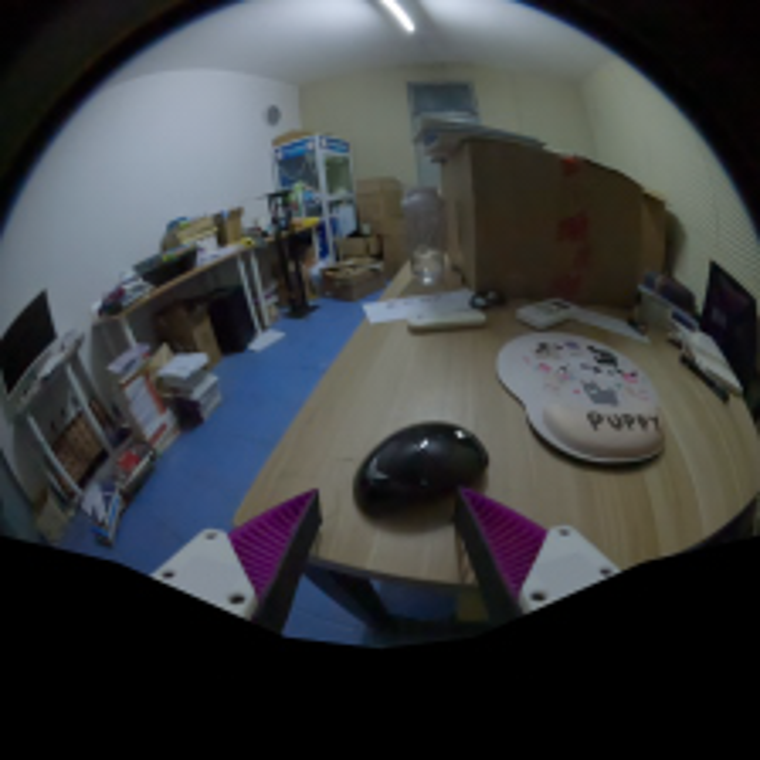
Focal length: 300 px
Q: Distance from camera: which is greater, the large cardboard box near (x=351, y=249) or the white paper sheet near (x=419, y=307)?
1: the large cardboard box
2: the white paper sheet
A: 1
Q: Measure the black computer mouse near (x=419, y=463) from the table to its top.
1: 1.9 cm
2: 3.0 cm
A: 2
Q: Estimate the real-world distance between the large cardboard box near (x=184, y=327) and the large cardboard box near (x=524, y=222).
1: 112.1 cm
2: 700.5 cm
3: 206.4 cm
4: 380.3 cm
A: 3
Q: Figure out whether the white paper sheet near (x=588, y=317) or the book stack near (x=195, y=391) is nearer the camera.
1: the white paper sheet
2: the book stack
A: 1
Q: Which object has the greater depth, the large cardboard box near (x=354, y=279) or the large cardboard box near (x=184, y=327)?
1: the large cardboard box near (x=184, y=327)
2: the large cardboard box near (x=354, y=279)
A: 2
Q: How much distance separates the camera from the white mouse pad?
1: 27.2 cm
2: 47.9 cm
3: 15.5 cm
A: 1
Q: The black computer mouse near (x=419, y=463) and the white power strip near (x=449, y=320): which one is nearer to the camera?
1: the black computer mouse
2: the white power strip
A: 1
